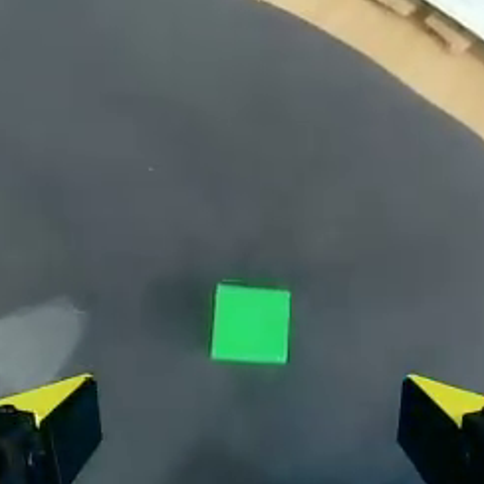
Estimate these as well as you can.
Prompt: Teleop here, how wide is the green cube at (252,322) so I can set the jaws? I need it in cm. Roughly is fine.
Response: roughly 3 centimetres

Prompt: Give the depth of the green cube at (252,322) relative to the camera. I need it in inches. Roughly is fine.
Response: About 6 inches from the camera.

